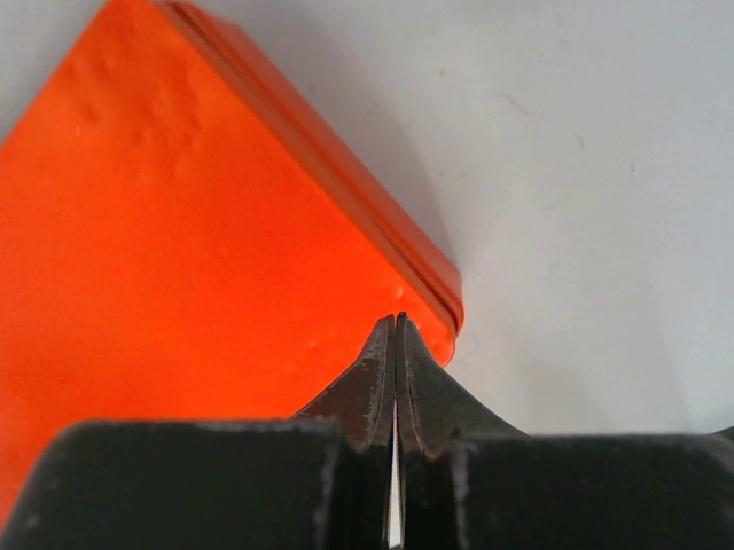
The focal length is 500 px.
Where along the depth axis is the surface at (375, 242), counting from the camera? About 207 mm.
Is the surface at (159, 29) farther from the camera than the surface at (592, 220)? Yes or no? No.
From this vantage point, how far off is the surface at (661, 131)? About 243 mm.
